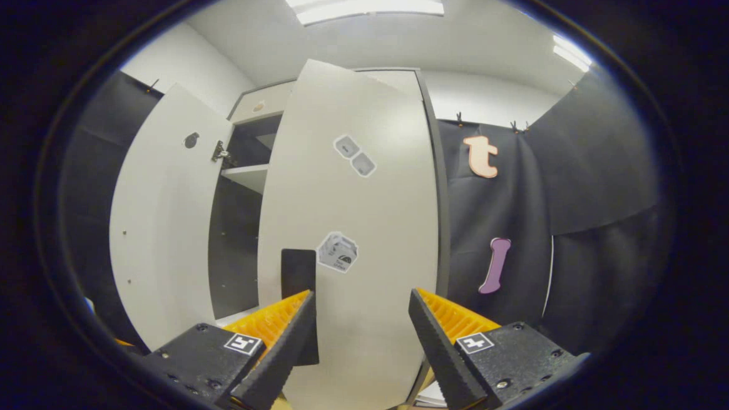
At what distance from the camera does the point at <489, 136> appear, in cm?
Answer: Roughly 88.5 cm
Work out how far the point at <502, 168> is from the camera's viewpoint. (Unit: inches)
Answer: Roughly 32.1 in
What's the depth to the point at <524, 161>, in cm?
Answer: Roughly 78.9 cm
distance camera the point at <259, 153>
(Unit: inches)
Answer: Roughly 22.8 in
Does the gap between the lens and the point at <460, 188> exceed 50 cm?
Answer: Yes
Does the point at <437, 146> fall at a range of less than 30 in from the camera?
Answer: Yes
